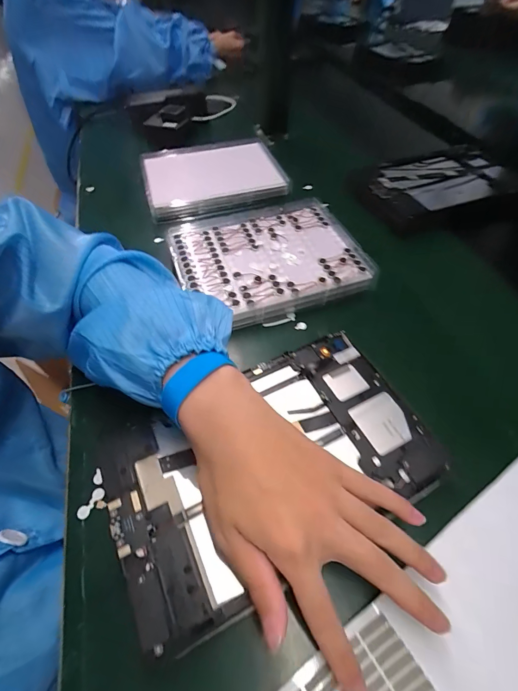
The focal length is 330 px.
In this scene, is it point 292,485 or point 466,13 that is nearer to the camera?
point 292,485

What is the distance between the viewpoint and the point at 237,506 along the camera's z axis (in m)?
0.192

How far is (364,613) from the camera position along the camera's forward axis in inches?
8.44

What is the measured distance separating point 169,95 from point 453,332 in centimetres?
69.3

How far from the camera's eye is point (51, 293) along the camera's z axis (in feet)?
0.926

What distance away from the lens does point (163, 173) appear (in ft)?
2.314

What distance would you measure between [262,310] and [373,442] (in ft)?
0.559

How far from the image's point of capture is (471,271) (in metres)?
0.409

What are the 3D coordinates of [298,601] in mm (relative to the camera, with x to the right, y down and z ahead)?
(22, 142, 185)

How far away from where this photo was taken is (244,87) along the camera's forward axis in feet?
2.887

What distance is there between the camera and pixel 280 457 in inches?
7.99

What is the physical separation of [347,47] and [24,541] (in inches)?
58.43

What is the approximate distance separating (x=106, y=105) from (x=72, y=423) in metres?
0.797

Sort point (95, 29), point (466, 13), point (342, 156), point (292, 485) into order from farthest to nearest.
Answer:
point (466, 13)
point (95, 29)
point (342, 156)
point (292, 485)

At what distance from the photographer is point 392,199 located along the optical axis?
19.09 inches

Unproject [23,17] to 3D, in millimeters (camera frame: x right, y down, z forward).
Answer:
(-520, -723, 734)

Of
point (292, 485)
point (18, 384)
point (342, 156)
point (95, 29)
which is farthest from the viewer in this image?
point (95, 29)

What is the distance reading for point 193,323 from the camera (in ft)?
0.808

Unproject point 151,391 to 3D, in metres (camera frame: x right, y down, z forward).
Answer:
(-0.077, 0.032, 0.236)

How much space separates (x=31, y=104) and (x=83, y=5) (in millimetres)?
259

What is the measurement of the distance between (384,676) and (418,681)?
0.063 ft

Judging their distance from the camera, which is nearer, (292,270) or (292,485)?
(292,485)

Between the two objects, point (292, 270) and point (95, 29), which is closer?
point (292, 270)
